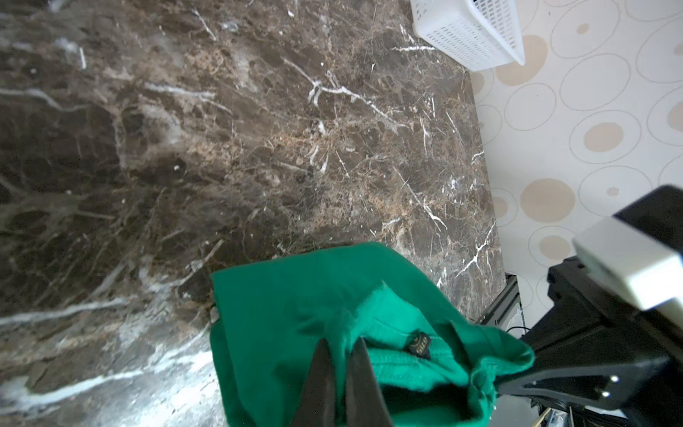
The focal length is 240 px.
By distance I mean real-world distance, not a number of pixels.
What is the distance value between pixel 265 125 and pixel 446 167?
0.367 m

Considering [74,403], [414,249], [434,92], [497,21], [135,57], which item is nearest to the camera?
[74,403]

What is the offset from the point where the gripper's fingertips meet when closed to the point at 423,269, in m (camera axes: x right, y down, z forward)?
(0.134, 0.033, 0.282)

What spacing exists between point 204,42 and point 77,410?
254 millimetres

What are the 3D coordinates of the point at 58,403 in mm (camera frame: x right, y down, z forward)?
(-156, 99, 132)

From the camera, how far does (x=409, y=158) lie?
1.274 ft

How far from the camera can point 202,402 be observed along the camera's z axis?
17.5 cm

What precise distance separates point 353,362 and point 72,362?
17.3 cm

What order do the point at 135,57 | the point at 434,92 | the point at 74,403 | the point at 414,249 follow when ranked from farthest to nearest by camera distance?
the point at 434,92 → the point at 414,249 → the point at 135,57 → the point at 74,403

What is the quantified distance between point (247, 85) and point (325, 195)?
0.411 feet

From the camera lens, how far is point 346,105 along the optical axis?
1.009 ft

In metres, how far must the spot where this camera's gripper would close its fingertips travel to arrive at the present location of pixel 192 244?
0.144

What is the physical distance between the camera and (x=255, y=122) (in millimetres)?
226

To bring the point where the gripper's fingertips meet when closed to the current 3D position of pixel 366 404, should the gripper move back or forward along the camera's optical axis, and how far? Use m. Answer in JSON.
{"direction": "back", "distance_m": 0.033}

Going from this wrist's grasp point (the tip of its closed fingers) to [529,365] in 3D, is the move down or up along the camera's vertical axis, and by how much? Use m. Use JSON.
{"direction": "down", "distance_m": 0.045}

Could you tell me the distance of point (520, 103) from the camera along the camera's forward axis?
2.009 ft

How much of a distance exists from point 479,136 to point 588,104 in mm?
213

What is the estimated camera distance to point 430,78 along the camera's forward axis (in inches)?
18.49

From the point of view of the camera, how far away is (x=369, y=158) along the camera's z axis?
324 mm

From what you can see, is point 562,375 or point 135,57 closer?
point 562,375

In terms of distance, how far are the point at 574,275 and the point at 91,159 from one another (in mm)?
342

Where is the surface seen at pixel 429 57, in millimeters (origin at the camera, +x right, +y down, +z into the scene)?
(181, -290, 477)

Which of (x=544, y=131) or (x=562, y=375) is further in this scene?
(x=544, y=131)

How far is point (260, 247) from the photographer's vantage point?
215 millimetres

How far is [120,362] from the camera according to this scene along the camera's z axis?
150 millimetres

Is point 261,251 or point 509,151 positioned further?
point 509,151

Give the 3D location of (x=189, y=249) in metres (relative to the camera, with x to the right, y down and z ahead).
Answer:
(-0.113, 0.026, 0.180)
